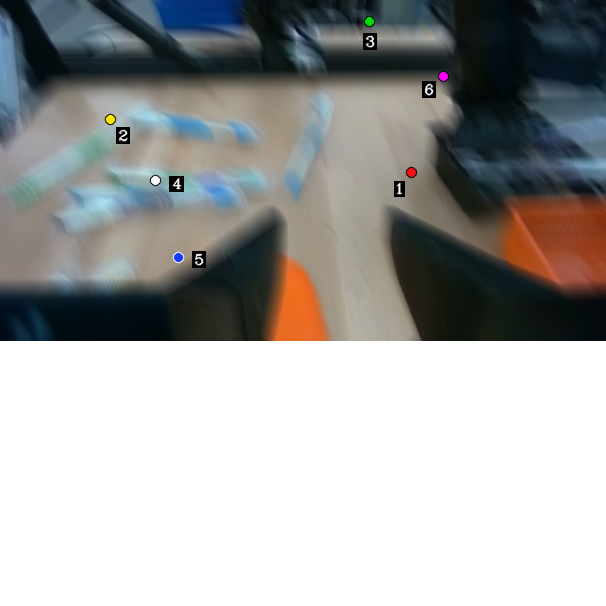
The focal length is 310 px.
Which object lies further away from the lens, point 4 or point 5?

Point 4.

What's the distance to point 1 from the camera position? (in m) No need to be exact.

About 0.38 meters.

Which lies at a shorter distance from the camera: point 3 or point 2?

Point 2.

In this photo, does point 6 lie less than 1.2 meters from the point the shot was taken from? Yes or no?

Yes.

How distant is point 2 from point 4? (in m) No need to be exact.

About 0.16 meters.

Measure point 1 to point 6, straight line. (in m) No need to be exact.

About 0.25 meters.

